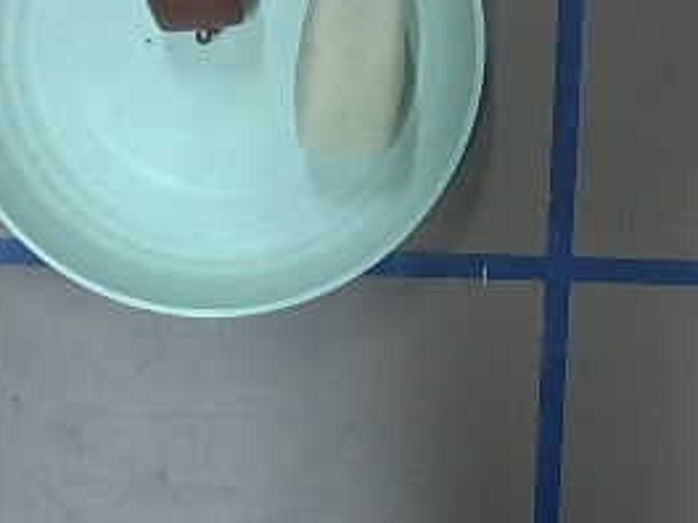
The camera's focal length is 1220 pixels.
From the camera, how far is the surface at (278, 297) (inches)? Answer in a sentence.
Answer: The distance between the camera and the surface at (278, 297) comes out to 18.0 inches.
How far away does the surface at (342, 19) sit from the point where this was shot (inches)? Answer in a sentence.
Answer: Seen from the camera, the surface at (342, 19) lies at a depth of 16.9 inches.
From the camera, how far is the surface at (189, 323) (inches)? Answer in a sentence.
Answer: In this image, the depth of the surface at (189, 323) is roughly 18.9 inches.
I want to know how far the surface at (604, 429) is from the camera. In inches, please. Answer in a sentence.
Answer: The estimated depth of the surface at (604, 429) from the camera is 19.1 inches.
How far would I have to move to get from the surface at (189, 323) to the surface at (604, 429) in a straight line (inches)? Answer in a sentence.
Answer: distance from the surface at (189, 323) to the surface at (604, 429) is roughly 6.6 inches
For this image, determine the depth of the surface at (173, 91). In inches, please. Tell me briefly.
Answer: The surface at (173, 91) is at a depth of 18.3 inches.
What's the depth to the surface at (302, 72) (inches)? Answer in a sentence.
Answer: Along the camera's viewing axis, the surface at (302, 72) is 17.1 inches out.
Along the viewing direction, how far away is the surface at (170, 91) (inches)? Answer in a sentence.
Answer: Judging by eye, the surface at (170, 91) is 18.3 inches from the camera.
